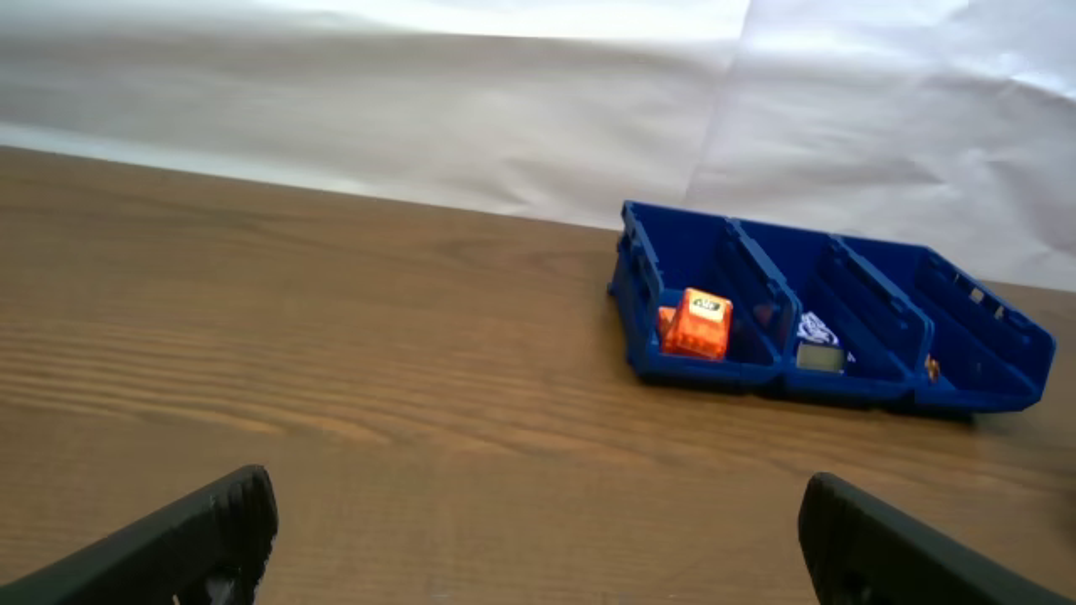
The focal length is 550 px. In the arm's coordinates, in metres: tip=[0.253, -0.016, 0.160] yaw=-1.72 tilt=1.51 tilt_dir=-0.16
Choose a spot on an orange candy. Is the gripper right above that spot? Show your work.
Orange candy: at (698, 323)
Spot straight below the gripper: below the picture
Error right in the picture ~ 0.129 m
Error up in the picture ~ 0.274 m
Picture right, in the arm's axes = (cos(yaw), sin(yaw)) = (cos(-1.72), sin(-1.72)) = (-0.149, -0.989)
Picture up, in the arm's axes = (-sin(yaw), cos(yaw)) = (0.989, -0.149)
Move = error right * picture right + error up * picture up = 0.129 * (-0.149, -0.989) + 0.274 * (0.989, -0.149) = (0.252, -0.168) m
Target = tip + move = (0.253, -0.016) + (0.252, -0.168) = (0.505, -0.184) m
Length of the move = sqrt(0.252**2 + (-0.168)**2) = 0.303 m
Lined up (within 0.02 m)? 0.303 >= 0.02, so no
